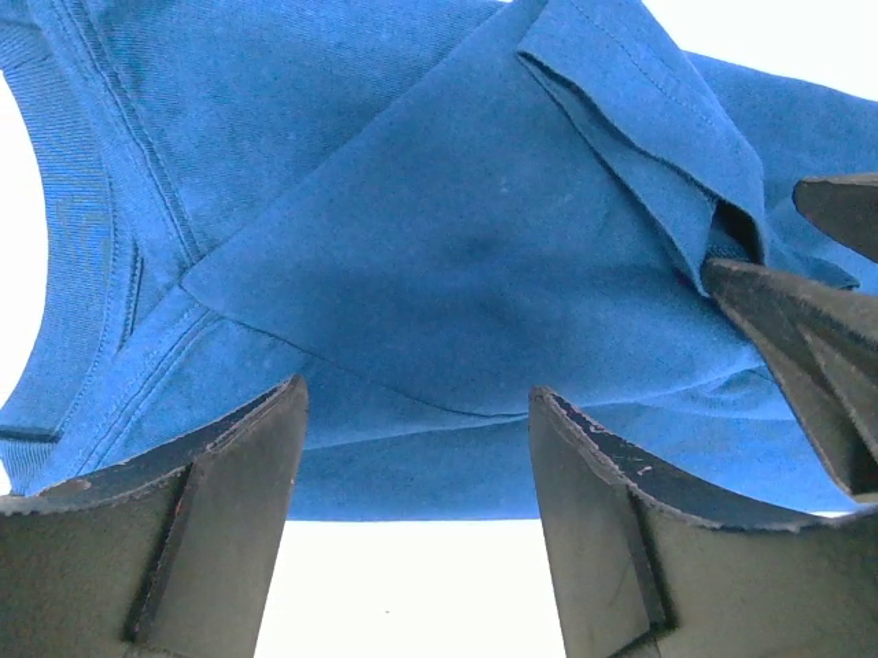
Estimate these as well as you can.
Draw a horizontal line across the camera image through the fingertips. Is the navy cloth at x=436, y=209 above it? Yes.
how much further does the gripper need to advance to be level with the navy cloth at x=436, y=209 About 0.061 m.
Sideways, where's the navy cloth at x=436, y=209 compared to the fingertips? Right: 0.005 m.
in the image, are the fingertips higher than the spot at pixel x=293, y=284 No.
